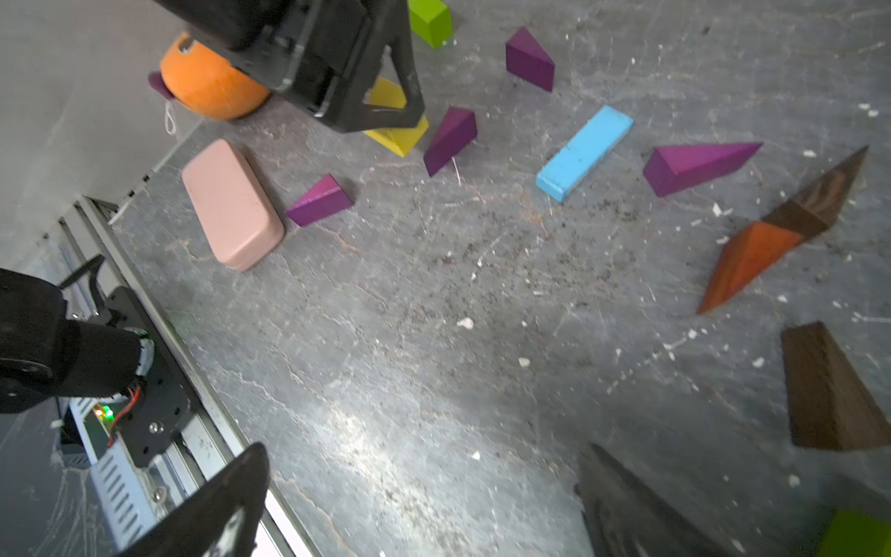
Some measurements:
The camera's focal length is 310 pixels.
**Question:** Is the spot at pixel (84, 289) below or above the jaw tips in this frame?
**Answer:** above

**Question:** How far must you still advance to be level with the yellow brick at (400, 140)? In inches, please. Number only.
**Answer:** 6.6

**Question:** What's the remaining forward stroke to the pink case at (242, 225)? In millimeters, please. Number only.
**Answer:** 243

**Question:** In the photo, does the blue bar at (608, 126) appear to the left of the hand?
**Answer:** no

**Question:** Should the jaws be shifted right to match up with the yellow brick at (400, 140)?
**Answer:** no

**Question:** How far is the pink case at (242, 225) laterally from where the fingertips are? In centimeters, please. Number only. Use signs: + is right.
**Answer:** -19.2

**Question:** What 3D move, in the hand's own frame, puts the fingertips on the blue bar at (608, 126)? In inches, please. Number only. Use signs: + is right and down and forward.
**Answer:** [5.9, -3.0, 9.1]

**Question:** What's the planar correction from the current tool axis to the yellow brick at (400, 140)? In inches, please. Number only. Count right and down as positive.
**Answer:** [-0.9, -2.8]

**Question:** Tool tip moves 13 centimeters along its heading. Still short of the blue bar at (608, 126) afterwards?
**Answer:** yes

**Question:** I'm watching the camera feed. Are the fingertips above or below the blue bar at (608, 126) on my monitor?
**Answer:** below

